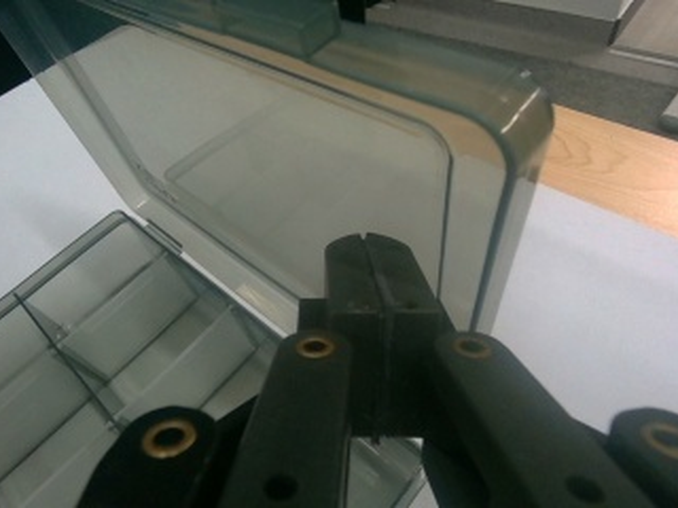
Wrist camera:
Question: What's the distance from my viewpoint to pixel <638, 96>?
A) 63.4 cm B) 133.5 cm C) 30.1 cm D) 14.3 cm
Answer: B)

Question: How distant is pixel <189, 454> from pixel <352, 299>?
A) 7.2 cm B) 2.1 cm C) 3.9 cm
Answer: C)

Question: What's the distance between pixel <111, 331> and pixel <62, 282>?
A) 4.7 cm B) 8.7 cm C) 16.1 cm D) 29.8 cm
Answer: A)

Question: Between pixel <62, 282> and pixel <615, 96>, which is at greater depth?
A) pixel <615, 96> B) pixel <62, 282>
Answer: A)

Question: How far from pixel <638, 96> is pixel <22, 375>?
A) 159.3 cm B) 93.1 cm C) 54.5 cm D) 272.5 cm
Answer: A)

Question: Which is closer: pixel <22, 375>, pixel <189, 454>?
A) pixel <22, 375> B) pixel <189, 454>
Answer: B)

